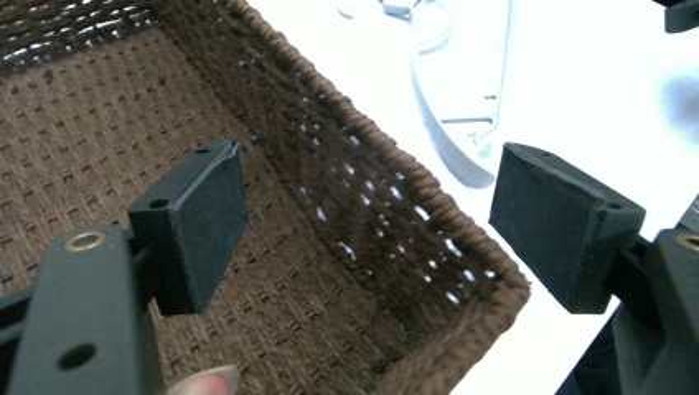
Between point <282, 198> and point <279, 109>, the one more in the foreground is point <279, 109>.
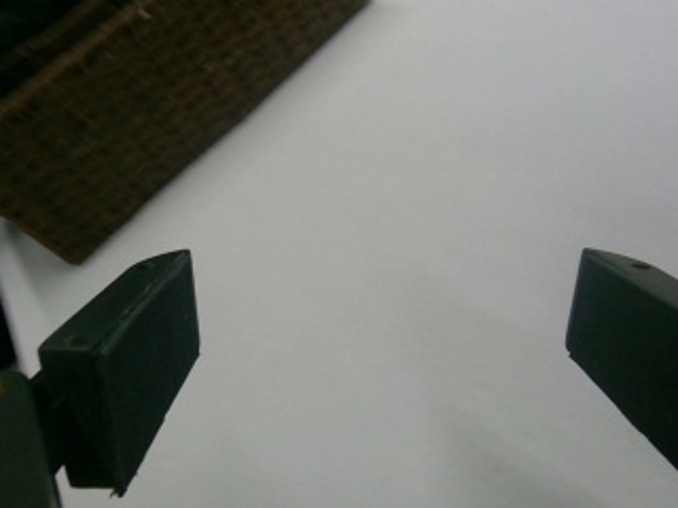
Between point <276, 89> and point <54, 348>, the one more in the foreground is point <54, 348>.
